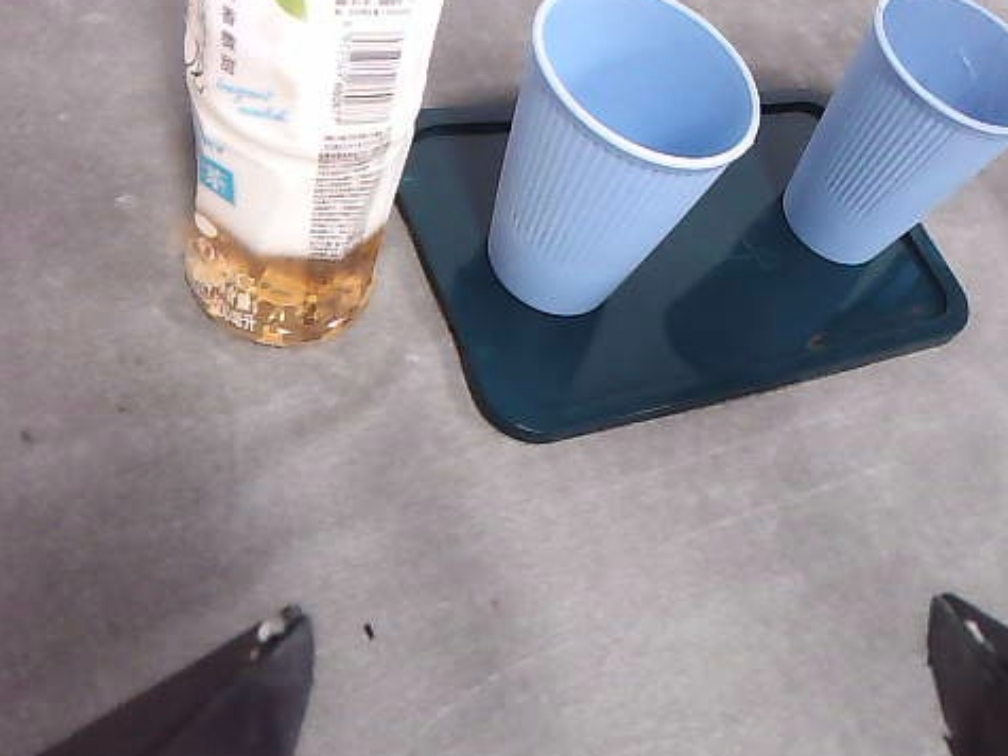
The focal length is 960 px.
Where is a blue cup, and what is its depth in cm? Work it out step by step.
Pixel: (939, 105)
Opposite edges: (834, 97), (979, 169)
Apparent span = √((979 - 834)² + (169 - 97)²) = 162 px
Actual span ≈ 6.9 cm
Distance from the camera = focal length · actual span / apparent span = 960 · 6.9 / 162 = 40.9 cm
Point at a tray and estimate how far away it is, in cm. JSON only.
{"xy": [731, 313], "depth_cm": 43.1}
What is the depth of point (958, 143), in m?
0.39
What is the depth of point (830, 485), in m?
0.41
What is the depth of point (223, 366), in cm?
33.6
